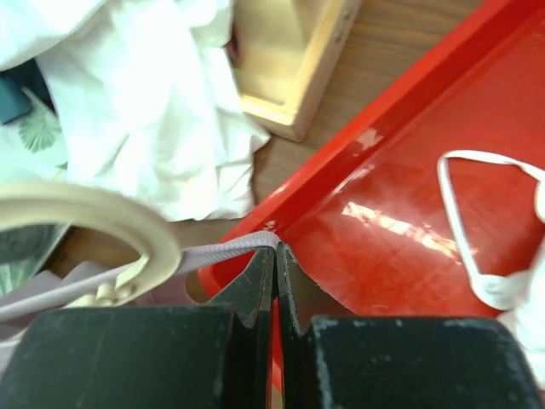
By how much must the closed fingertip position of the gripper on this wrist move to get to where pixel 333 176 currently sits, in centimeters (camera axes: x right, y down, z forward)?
(5.1, -4.8, 15.7)

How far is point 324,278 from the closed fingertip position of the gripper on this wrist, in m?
0.194

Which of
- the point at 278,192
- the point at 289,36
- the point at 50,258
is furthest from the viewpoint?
the point at 50,258

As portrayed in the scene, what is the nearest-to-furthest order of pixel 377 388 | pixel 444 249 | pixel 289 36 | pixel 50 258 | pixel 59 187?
pixel 377 388, pixel 59 187, pixel 444 249, pixel 289 36, pixel 50 258

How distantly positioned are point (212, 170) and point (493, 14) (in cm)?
27.3

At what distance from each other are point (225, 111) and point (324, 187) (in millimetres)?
118

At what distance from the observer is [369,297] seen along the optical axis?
1.048 feet

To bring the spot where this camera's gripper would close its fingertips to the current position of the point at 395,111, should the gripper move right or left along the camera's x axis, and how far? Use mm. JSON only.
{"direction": "right", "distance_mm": 97}

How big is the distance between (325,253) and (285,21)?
0.833 ft

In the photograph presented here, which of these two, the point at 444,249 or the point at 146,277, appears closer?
the point at 146,277

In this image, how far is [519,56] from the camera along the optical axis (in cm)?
30.5

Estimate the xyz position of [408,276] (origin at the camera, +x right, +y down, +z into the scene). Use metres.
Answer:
(0.121, 0.062, 0.312)

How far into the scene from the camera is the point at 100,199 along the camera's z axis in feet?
0.367

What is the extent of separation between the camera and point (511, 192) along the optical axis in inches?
11.65

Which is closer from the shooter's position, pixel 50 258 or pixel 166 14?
pixel 166 14

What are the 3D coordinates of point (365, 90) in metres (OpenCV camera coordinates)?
(0.089, -0.122, 0.342)

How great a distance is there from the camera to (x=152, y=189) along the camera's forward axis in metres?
0.344

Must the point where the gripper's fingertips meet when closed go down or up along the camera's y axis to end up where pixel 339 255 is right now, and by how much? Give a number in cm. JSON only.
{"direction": "down", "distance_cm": 2.7}

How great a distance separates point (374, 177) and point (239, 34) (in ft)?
0.718

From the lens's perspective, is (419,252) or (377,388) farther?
(419,252)

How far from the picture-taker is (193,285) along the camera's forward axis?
371 mm

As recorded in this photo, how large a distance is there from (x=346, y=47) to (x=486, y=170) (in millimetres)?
187

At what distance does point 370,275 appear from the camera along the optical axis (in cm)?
32.1

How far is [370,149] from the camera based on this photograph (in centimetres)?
31.3

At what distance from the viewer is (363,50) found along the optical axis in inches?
13.63

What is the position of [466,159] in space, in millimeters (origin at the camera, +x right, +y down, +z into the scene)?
(173, -46, 307)

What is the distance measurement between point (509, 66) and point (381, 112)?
0.498 ft
